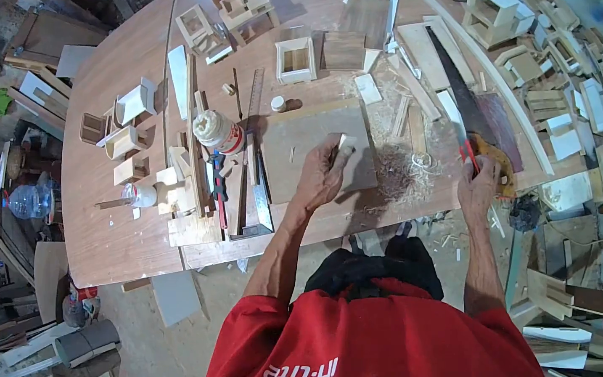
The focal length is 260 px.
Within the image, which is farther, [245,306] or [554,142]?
[554,142]

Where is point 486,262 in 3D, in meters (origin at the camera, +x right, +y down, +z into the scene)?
(0.321, 0.121, 0.352)

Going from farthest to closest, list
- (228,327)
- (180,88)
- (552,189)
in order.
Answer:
(180,88) > (552,189) > (228,327)

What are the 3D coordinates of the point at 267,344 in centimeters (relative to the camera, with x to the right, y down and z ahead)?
(-4.3, 17.6, 25.4)

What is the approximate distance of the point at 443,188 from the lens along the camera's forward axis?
52.0 centimetres

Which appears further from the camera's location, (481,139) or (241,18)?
(241,18)

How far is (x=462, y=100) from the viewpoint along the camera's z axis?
1.634ft

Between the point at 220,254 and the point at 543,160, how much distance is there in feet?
2.89

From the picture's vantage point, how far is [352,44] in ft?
1.90

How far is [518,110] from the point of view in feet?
1.58

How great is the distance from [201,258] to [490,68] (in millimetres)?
927

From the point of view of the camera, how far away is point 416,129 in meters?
0.54

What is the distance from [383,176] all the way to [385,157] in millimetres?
43

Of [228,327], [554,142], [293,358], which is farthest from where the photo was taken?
[554,142]

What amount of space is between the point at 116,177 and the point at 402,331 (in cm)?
84.9

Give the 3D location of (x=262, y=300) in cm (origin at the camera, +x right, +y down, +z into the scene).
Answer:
(-6.3, 16.9, 36.9)

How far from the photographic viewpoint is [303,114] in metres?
0.59

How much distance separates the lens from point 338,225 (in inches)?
22.06

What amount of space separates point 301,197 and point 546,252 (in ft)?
5.60

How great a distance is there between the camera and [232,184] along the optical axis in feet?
2.03

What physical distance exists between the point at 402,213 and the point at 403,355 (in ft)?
1.24

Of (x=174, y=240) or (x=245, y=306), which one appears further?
(x=174, y=240)

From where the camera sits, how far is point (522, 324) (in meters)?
0.98
